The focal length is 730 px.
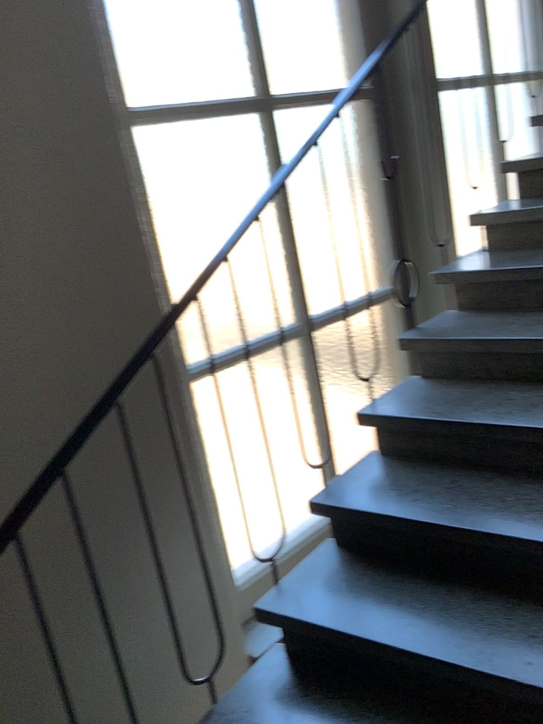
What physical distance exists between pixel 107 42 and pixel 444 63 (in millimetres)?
2226

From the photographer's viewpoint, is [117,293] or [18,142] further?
[117,293]

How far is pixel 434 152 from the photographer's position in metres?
3.05

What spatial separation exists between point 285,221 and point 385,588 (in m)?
1.08

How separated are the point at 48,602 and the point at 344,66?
7.65 ft

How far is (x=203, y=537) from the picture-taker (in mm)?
2278

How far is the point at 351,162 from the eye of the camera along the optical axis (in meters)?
3.20

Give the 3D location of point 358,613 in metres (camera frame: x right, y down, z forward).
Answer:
(0.22, 0.64, 1.85)

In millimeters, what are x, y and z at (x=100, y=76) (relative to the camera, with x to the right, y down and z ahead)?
(-451, -752, 1949)

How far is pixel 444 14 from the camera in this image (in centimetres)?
363

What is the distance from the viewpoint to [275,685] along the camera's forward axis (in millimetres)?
1881

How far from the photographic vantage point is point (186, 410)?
2192 millimetres

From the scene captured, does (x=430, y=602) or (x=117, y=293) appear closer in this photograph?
(x=430, y=602)

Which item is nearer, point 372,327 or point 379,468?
point 379,468

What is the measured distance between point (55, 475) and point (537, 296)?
168 centimetres

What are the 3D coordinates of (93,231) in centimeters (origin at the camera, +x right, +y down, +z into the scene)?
(-47, -35, 196)

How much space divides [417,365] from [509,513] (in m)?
0.79

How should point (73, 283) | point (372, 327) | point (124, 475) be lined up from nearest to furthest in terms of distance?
1. point (73, 283)
2. point (124, 475)
3. point (372, 327)

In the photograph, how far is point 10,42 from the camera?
1765 millimetres

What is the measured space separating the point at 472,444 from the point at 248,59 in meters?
1.56

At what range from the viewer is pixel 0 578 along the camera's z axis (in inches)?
71.3

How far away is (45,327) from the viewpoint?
1.87 m

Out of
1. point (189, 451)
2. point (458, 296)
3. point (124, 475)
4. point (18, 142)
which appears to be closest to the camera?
point (18, 142)
